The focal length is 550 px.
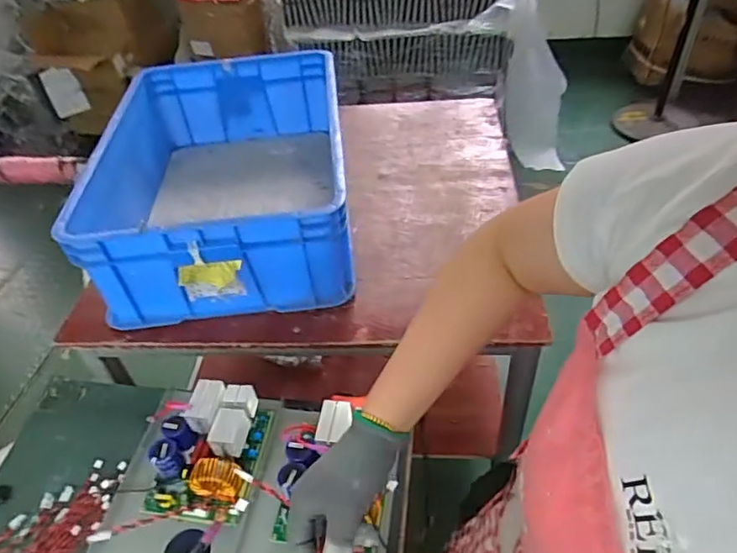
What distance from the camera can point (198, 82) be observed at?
123.8cm

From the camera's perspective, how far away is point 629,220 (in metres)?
0.296

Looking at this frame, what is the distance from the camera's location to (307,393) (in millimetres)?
1356

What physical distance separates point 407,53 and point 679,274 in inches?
87.51

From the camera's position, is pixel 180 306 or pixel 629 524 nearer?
pixel 629 524

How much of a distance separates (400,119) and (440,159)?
0.696ft

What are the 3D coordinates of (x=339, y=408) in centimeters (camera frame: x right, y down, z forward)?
(-3.5, 16.1, 67.6)

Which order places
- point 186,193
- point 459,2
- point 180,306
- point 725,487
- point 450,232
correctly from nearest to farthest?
1. point 725,487
2. point 180,306
3. point 450,232
4. point 186,193
5. point 459,2

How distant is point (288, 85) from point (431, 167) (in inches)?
14.78

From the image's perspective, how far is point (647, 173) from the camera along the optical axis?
0.957 feet

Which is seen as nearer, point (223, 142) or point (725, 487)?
point (725, 487)

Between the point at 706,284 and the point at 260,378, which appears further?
the point at 260,378

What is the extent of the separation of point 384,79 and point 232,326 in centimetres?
176.8

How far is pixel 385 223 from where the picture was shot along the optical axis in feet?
3.457

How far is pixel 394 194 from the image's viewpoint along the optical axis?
3.728 feet

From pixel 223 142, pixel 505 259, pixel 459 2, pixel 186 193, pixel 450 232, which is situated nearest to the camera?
pixel 505 259

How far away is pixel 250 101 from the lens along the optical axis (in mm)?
1271

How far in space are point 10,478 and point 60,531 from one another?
137 mm

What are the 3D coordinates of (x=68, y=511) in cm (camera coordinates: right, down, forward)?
(-41.0, 32.1, 75.5)

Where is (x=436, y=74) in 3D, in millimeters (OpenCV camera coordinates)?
(288, -856, 2340)

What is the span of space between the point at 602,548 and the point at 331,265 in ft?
2.228

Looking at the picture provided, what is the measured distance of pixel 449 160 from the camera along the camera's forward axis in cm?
121.9

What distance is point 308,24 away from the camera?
2.361 m
